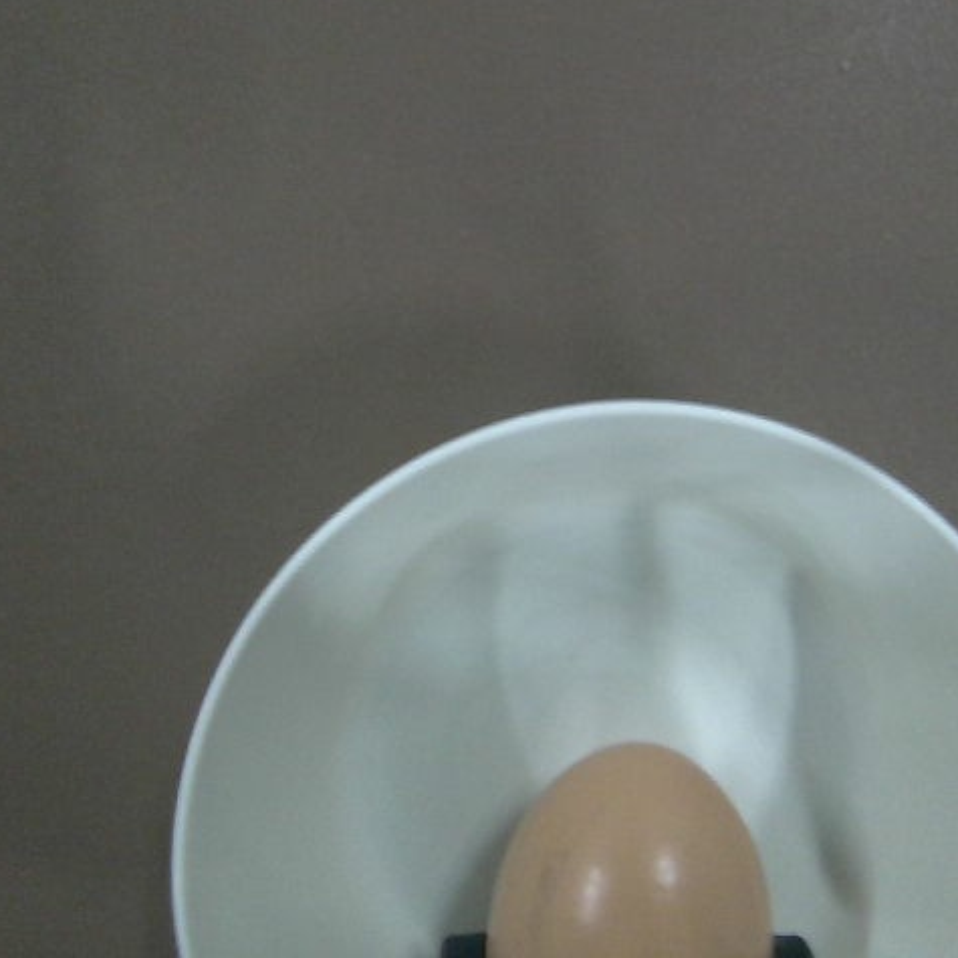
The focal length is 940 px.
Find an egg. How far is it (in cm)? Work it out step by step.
Position in the image: (630, 862)
Edges: (507, 850), (755, 850)
Size in pixels = 755 - 507 = 248 px
Physical size ~ 4.0 cm
Depth = focal length * physical size / size in pixels = 940 * 4.0 / 248 = 15.2 cm
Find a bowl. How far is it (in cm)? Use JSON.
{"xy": [684, 575], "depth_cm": 16.4}
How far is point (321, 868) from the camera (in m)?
0.16
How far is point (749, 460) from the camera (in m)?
0.15
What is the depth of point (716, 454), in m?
0.15
